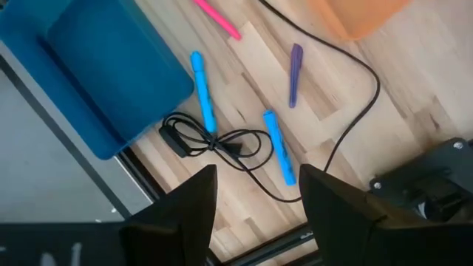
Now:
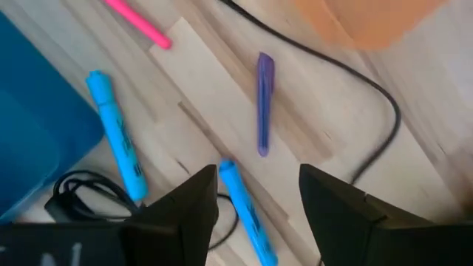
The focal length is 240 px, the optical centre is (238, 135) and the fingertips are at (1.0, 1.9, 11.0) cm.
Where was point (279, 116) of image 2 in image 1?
[303, 83]
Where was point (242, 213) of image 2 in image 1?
[276, 145]
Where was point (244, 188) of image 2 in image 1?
[278, 128]
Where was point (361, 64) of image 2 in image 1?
[356, 51]
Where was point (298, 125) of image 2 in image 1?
[315, 90]
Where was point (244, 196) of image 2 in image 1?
[277, 134]
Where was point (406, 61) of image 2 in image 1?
[385, 50]
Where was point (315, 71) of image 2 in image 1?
[328, 56]
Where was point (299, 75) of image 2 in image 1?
[318, 58]
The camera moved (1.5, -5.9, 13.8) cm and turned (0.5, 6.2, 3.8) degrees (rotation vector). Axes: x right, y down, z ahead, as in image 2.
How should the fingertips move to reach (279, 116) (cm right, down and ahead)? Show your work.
Match in image 1: (303, 83)
Lens distortion: small
With the camera's turn undone = (303, 83) rotated by (-0.5, -6.2, -3.8) degrees = (272, 83)
Shift in y = 83 - 116 = -33 px
Pixels from centre = 83 - 135 = -52 px
Depth = (focal length × move down - pixels from centre × move ahead) / shift = (240 × (-5.9) - (-52) × 13.8) / (-33) = (-1416 - (-717.6)) / (-33) = -698.4 / (-33) = 21.2 cm
Right of the camera = (x - centre x) × depth / focal length = (279 - 238) × 21.2 / 240 = 3.6 cm
Down from the camera = (y - centre y) × depth / focal length = (116 - 135) × 21.2 / 240 = -1.7 cm
From the fingertips = (right, down, depth) - fingertips = (3.6, -1.7, 21.2) - (1.0, 1.9, 11.0) = (2.6, -3.6, 10.2) cm
Between the fingers? no
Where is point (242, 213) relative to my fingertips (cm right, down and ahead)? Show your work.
Match in image 1: (276, 145)
Lens distortion: small
With the camera's turn undone = (276, 145) rotated by (-0.5, -6.2, -3.8) degrees = (250, 145)
Shift in y = 145 - 213 = -68 px
Pixels from centre = 145 - 135 = 10 px
Depth = (focal length × move down - pixels from centre × move ahead) / shift = (240 × (-5.9) - 10 × 13.8) / (-68) = (-1416 - 138) / (-68) = -1554 / (-68) = 22.9 cm
Right of the camera = (x - centre x) × depth / focal length = (242 - 238) × 22.9 / 240 = 0.4 cm
Down from the camera = (y - centre y) × depth / focal length = (213 - 135) × 22.9 / 240 = 7.4 cm
From the fingertips = (right, down, depth) - fingertips = (0.4, 7.4, 22.9) - (1.0, 1.9, 11.0) = (-0.6, 5.5, 11.9) cm
Between the fingers? no
